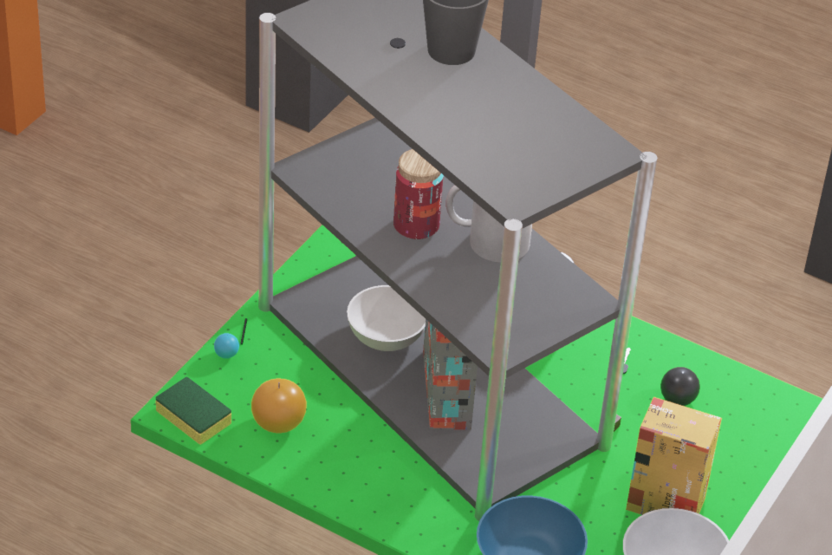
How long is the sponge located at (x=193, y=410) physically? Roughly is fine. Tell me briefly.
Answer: 10 cm, roughly.
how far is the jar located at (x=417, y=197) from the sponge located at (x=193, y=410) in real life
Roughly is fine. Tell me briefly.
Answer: Around 45 cm.
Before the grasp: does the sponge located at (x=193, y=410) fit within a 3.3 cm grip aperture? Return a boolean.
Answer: false
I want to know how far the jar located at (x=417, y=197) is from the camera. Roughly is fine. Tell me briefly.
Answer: It's 301 cm away.
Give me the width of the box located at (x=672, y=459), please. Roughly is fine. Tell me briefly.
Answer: About 10 cm, judging by the image.
